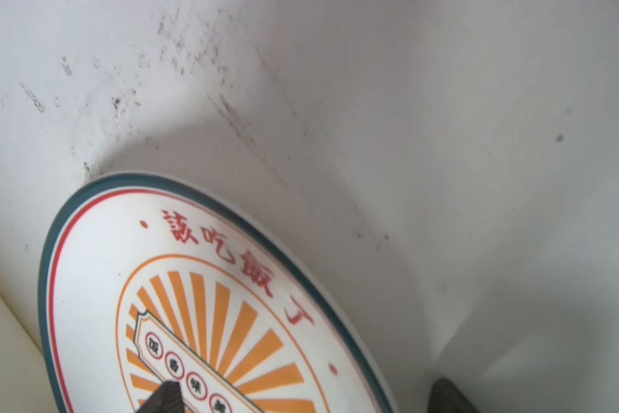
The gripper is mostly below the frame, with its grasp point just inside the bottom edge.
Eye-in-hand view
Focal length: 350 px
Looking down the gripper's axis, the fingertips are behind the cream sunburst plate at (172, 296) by 4 cm.
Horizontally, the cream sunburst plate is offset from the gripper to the left.
